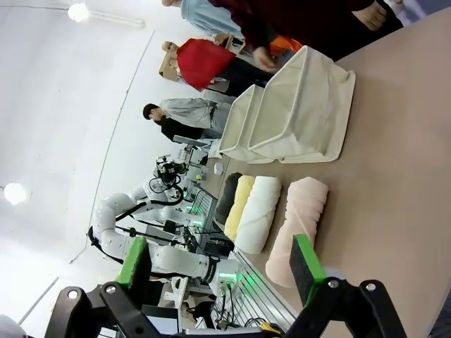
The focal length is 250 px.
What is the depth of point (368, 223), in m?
0.367
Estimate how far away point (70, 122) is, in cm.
432.5
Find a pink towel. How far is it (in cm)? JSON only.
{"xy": [299, 226], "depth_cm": 46.4}
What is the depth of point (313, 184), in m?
0.475
